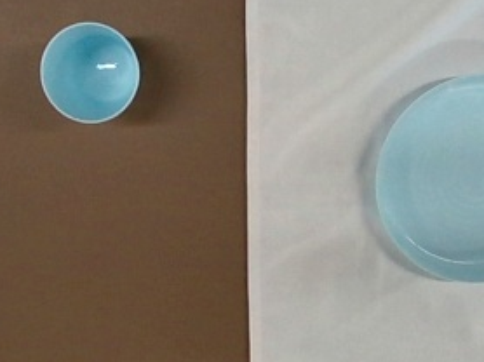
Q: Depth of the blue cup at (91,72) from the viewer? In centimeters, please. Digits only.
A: 58.9
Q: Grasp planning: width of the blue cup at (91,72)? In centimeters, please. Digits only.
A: 8.4
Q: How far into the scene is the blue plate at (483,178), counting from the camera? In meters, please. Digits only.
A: 0.593
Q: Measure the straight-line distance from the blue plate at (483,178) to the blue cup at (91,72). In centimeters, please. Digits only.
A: 35.6
